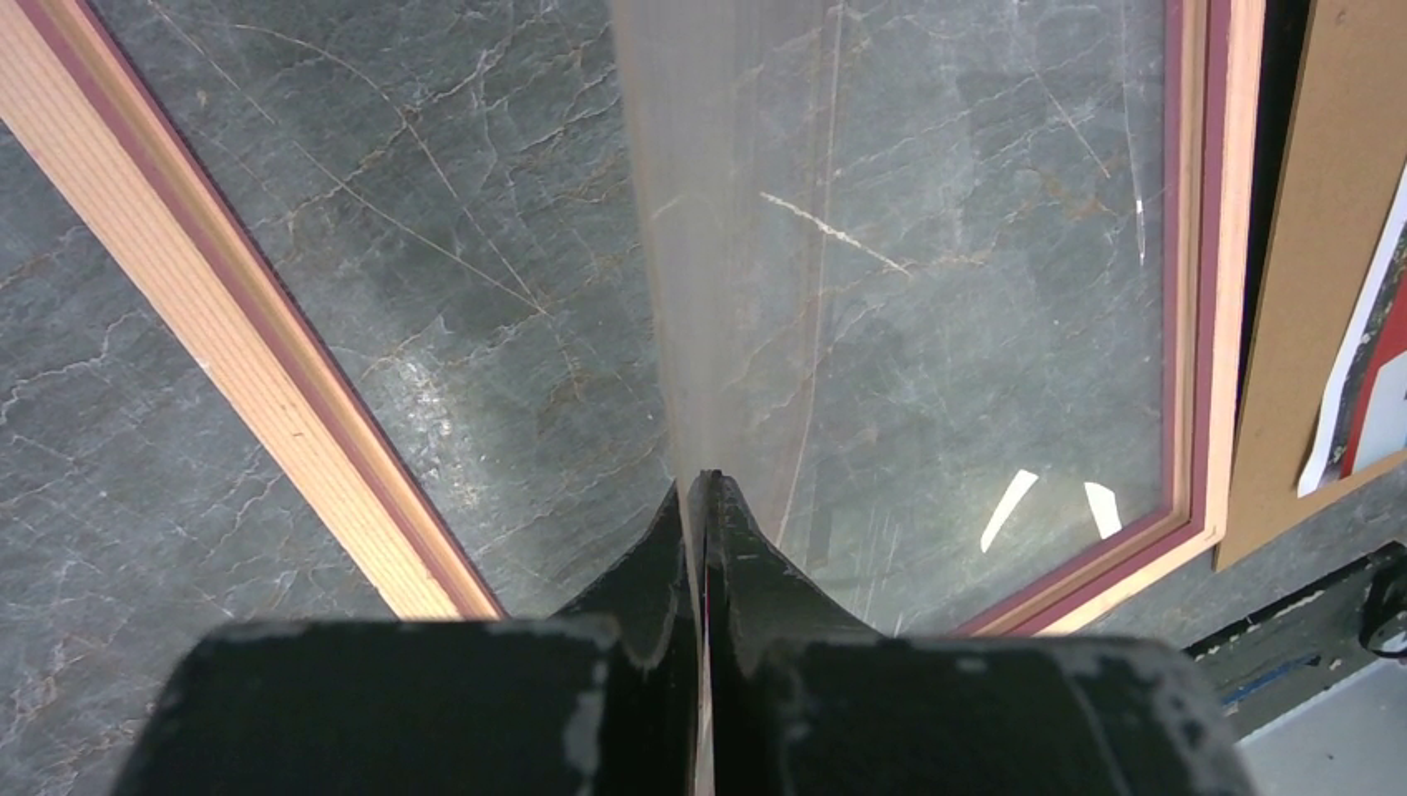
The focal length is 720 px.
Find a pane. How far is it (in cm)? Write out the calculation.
Location: (402, 131)
Opposite edges: (308, 317), (619, 105)
Apparent span = sqrt((619 - 308)^2 + (317 - 105)^2) = 376 px
True span: about 10.2 cm
Depth = focal length * true span / apparent span = 720 * 10.2 / 376 = 19.5 cm
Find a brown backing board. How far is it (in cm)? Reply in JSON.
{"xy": [85, 120], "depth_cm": 15.5}
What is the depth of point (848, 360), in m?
0.259
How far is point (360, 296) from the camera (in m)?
0.193
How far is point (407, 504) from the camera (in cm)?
22.0
